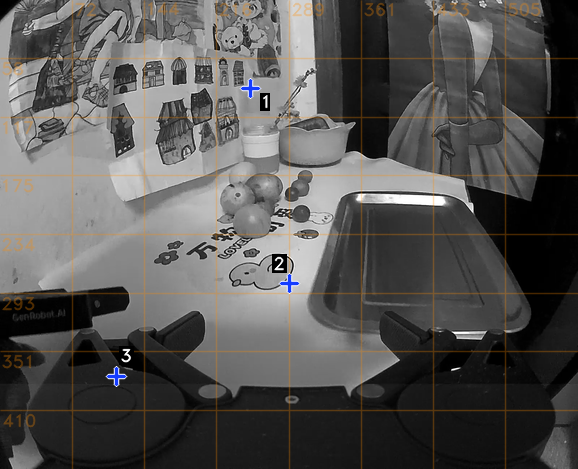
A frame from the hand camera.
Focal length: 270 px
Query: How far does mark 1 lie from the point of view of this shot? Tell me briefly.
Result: Mark 1 sits 55.2 centimetres from the camera.
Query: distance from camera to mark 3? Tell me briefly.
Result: Mark 3 appears at a camera distance of 5.3 centimetres.
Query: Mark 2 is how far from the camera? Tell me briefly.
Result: In this image, the depth of mark 2 is roughly 26.5 centimetres.
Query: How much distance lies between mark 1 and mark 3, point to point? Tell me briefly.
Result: The direct distance between mark 1 and mark 3 works out to 64.9 centimetres.
